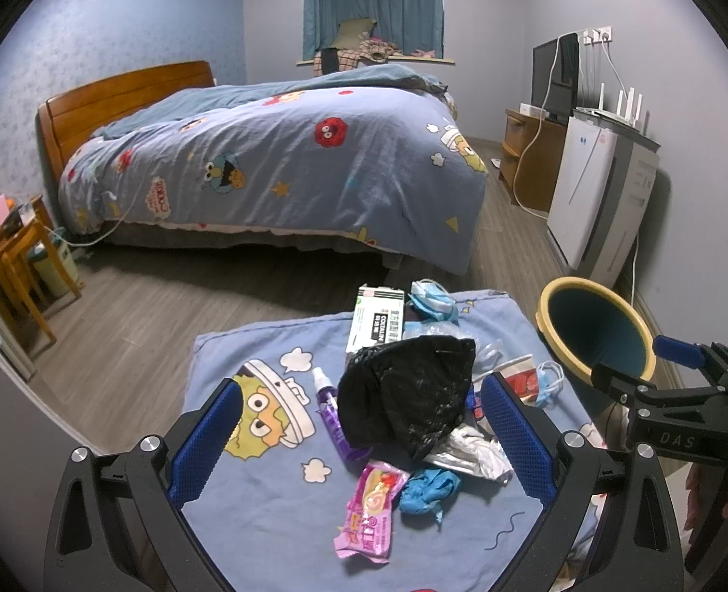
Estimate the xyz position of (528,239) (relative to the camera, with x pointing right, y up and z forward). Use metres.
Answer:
(0.704, 0.242, 1.118)

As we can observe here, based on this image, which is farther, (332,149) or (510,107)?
(510,107)

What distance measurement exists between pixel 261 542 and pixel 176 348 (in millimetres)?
645

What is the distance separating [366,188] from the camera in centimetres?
61.8

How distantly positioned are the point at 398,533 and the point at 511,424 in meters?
0.238

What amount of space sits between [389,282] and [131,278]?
1027 mm

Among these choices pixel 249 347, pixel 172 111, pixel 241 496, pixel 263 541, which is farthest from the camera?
pixel 172 111

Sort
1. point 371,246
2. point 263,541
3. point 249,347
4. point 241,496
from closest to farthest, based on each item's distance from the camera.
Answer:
point 263,541 → point 241,496 → point 249,347 → point 371,246

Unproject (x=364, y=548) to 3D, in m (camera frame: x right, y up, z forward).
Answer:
(0.001, -0.229, 0.196)

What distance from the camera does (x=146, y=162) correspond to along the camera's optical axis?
0.735m

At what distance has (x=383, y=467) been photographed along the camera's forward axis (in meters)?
0.271

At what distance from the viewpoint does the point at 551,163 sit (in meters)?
1.179

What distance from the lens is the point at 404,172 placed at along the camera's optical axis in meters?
0.581

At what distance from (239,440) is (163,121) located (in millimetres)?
1453

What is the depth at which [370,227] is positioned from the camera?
646mm

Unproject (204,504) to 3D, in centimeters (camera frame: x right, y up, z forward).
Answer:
(-17.7, -23.1, 23.3)

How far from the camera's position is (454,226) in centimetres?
60.7

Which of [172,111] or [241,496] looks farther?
[172,111]

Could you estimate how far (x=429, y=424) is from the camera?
0.269m

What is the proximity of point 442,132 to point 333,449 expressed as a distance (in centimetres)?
62.0

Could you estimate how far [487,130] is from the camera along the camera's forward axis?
8.323ft

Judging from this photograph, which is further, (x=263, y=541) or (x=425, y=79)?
(x=425, y=79)

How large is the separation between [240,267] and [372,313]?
696 mm
